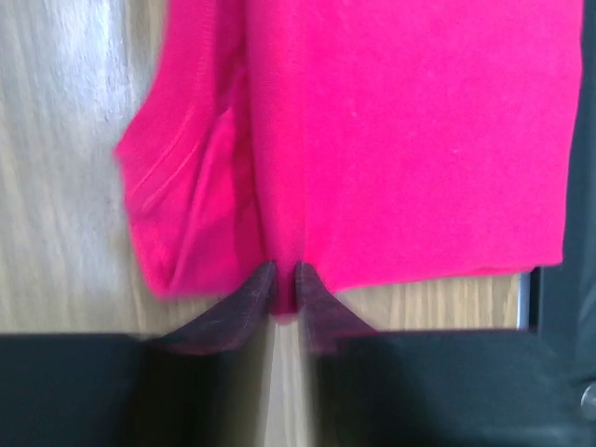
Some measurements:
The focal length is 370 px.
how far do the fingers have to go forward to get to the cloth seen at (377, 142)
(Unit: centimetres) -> 6.0 centimetres ahead.
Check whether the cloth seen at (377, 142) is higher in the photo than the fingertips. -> Yes.
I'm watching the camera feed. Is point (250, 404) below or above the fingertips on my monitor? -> In the camera image, point (250, 404) is below the fingertips.
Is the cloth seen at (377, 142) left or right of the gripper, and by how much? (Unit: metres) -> 0.043 metres right, more or less.
